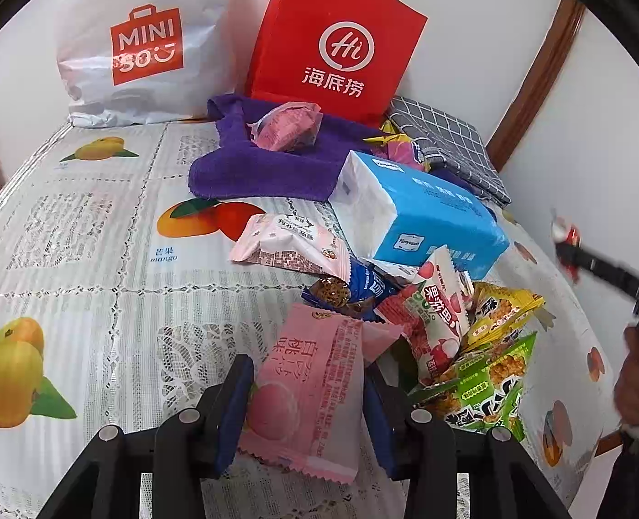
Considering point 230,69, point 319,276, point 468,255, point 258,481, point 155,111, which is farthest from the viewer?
point 230,69

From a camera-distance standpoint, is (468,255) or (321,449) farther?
(468,255)

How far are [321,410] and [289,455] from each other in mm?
21

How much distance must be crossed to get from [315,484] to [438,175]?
1.449 ft

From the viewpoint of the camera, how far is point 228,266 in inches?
6.25

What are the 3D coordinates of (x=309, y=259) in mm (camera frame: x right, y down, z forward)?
(-6, 0, 160)

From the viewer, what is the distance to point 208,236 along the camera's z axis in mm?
171

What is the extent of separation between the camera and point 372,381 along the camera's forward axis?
0.303ft

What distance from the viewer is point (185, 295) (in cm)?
13.5

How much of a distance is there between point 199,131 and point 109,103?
0.135 m

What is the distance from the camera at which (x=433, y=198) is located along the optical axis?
7.63 inches

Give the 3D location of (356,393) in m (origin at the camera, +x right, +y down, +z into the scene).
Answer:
(0.014, 0.049, 0.095)

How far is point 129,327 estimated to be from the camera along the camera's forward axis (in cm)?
10.9

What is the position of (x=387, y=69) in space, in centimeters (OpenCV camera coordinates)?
(11.1, -30.4, 36.0)

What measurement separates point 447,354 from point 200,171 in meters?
0.205

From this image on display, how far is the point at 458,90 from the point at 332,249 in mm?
631

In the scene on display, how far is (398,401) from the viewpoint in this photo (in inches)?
3.15

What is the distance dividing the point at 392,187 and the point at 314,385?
0.456ft

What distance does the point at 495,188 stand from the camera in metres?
0.499

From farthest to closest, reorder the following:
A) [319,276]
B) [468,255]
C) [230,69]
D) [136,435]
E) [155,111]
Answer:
[230,69] > [155,111] > [468,255] > [319,276] > [136,435]

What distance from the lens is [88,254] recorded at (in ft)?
0.415

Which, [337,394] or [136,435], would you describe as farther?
[337,394]

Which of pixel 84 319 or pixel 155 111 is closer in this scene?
pixel 84 319
